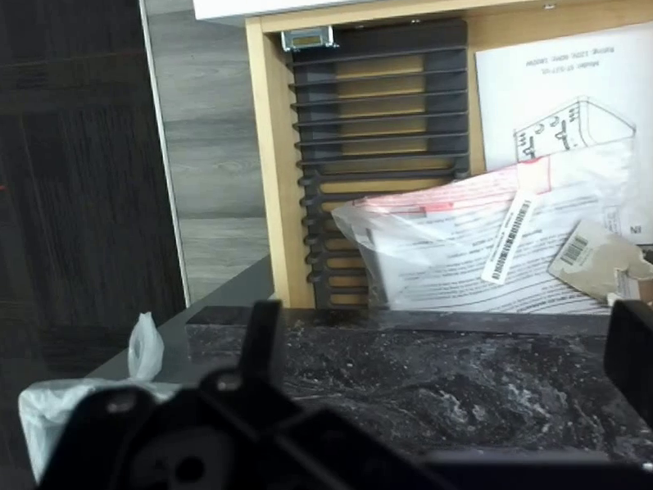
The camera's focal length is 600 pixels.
Let me know the depth of pixel 65,151.
1. 3287 mm 2. 1527 mm 3. 2241 mm 4. 4823 mm
2
Depth to pixel 172,367, please.
1. 462 mm 2. 728 mm
2
Identify whichever of pixel 631,282 and pixel 241,167 lies farther from the camera.
1. pixel 631,282 2. pixel 241,167
2
